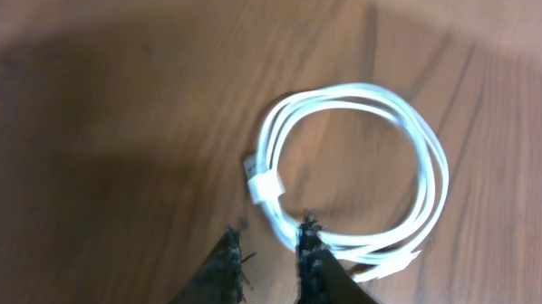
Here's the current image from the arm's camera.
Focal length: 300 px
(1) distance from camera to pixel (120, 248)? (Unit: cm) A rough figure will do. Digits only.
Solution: 15
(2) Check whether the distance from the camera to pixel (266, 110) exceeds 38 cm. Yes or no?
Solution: No.
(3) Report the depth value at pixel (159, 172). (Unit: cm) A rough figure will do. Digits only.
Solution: 16
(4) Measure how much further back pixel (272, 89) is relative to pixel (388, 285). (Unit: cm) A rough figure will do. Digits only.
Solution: 3
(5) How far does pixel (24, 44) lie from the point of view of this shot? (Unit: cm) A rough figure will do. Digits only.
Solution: 17
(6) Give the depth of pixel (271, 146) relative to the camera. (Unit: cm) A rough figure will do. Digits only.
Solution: 17
